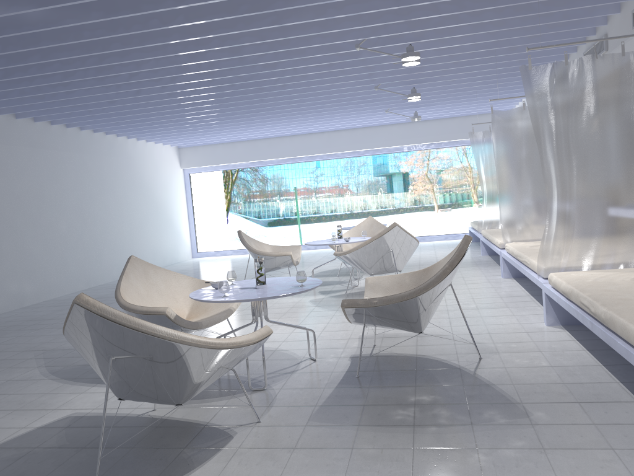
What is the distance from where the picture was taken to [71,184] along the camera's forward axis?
8.28m

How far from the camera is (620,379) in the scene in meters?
2.80

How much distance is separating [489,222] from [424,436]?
20.9 ft

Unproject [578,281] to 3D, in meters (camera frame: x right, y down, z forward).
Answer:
(1.61, 0.27, 3.38)

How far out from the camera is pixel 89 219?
28.4 feet

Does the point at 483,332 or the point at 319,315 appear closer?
the point at 483,332

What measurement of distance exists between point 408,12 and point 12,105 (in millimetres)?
4747

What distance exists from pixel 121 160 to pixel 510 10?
7.18m

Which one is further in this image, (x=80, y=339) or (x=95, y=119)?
(x=95, y=119)

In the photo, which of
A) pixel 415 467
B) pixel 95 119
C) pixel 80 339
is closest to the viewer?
pixel 415 467

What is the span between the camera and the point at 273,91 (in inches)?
273

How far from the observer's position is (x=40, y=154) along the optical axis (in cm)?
765

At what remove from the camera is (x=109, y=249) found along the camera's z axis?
30.1 feet

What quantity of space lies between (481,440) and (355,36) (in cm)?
380

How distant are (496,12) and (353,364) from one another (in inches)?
129

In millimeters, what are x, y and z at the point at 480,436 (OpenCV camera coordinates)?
(682, 828, 2297)

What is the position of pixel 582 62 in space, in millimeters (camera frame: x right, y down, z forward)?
(1843, -1212, 3805)

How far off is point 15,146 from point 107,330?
6.12 meters

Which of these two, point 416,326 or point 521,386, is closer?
point 521,386

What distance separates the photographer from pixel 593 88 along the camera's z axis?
3774 mm

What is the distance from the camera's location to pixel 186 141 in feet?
36.9

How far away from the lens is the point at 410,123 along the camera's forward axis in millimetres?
11089

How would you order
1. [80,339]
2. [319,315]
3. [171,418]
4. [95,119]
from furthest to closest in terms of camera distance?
[95,119] > [319,315] > [171,418] > [80,339]
